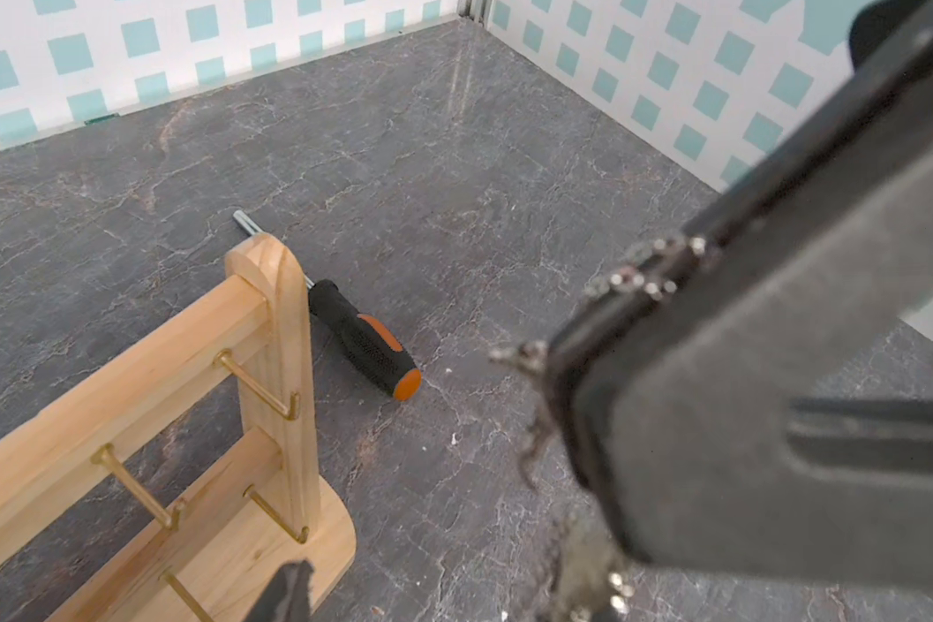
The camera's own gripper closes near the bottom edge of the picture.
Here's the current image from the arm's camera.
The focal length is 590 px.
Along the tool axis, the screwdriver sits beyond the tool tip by 24.7 centimetres.
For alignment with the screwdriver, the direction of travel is left.
